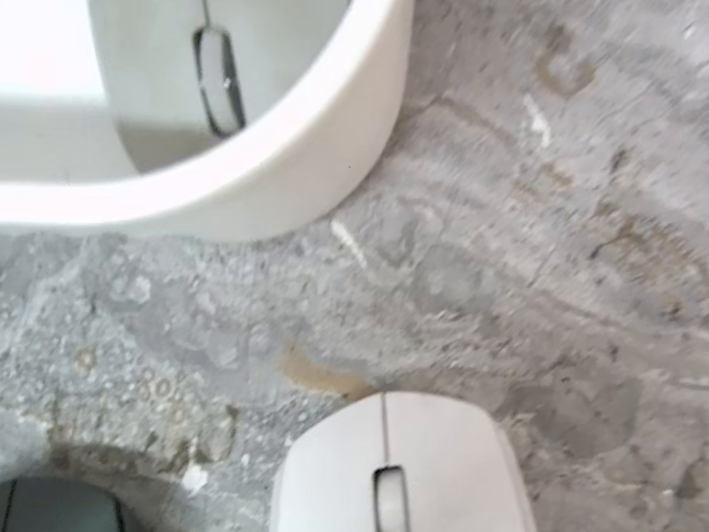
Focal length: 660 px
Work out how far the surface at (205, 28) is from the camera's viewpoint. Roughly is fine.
15 cm
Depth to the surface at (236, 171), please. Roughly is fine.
11 cm
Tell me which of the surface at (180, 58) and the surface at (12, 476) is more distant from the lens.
the surface at (12, 476)
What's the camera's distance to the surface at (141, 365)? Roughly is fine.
18 cm
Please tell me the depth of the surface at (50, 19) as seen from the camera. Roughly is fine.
20 cm
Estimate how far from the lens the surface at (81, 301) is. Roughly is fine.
18 cm
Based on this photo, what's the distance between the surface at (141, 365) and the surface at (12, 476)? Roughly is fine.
4 cm
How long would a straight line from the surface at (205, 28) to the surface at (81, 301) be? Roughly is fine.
8 cm
